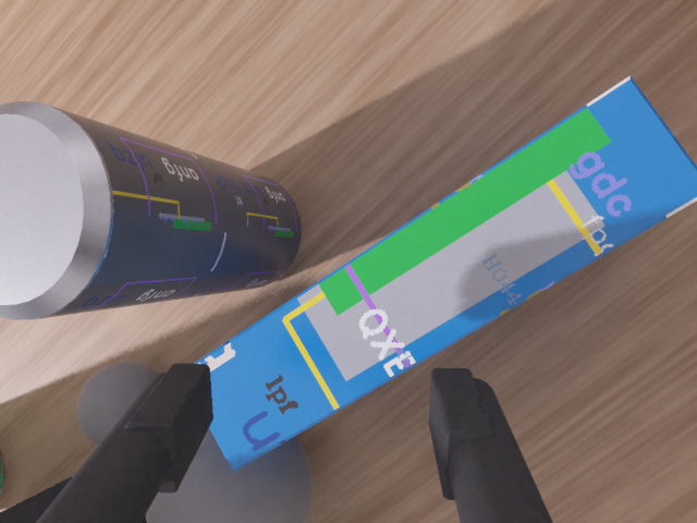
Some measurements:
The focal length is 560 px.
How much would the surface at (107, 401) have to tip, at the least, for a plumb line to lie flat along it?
65 deg
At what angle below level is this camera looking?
74 deg
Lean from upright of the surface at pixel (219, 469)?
53 deg
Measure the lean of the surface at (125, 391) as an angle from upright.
41 deg
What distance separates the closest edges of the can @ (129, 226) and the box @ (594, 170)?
0.023 metres
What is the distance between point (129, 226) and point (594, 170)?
0.113 metres
